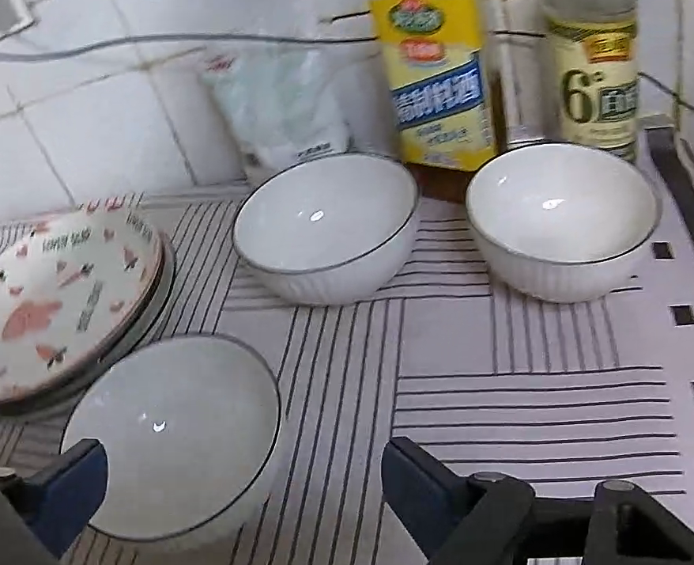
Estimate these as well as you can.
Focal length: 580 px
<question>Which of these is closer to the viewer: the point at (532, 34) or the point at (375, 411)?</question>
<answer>point at (375, 411)</answer>
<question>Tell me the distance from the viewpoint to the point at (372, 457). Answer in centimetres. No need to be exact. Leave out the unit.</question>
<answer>30</answer>
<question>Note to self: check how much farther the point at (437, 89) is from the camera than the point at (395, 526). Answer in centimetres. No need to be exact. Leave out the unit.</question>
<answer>11</answer>
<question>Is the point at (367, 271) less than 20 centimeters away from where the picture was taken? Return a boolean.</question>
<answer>false</answer>
